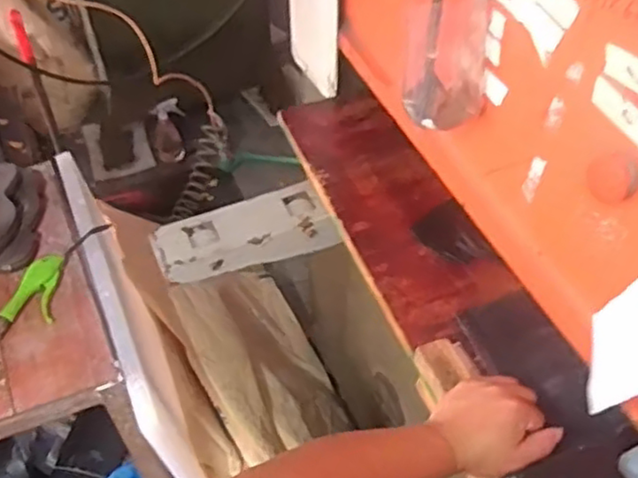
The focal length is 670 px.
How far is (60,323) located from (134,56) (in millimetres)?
1263

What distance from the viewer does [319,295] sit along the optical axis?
1.462 meters

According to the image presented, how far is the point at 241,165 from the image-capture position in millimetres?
2199

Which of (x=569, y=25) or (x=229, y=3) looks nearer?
(x=569, y=25)

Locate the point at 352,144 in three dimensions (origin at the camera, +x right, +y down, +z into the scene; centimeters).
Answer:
(4.2, -11.4, 87.5)

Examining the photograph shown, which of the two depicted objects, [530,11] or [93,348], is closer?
[530,11]

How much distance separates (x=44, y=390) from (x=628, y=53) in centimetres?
79.2

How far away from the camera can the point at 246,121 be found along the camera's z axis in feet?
8.136

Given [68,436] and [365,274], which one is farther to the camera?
[68,436]

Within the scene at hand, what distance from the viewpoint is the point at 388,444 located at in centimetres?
47.9

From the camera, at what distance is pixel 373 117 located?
2.969ft

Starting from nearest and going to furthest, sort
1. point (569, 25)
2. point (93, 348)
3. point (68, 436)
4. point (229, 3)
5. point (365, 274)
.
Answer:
point (569, 25), point (365, 274), point (93, 348), point (68, 436), point (229, 3)

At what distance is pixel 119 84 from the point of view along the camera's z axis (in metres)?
2.089

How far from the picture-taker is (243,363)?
1169 millimetres

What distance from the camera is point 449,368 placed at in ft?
2.018

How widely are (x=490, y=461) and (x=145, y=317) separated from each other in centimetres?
76.2

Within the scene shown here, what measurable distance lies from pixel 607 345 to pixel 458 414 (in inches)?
5.13

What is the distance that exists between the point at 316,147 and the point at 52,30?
1.683m

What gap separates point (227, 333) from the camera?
3.976ft

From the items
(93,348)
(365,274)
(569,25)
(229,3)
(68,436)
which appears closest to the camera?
(569,25)

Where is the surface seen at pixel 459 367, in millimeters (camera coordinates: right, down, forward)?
(131, 123, 618)

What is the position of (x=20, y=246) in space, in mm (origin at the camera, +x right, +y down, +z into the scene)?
(-473, 16, 1046)

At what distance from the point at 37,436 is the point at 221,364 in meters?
0.463
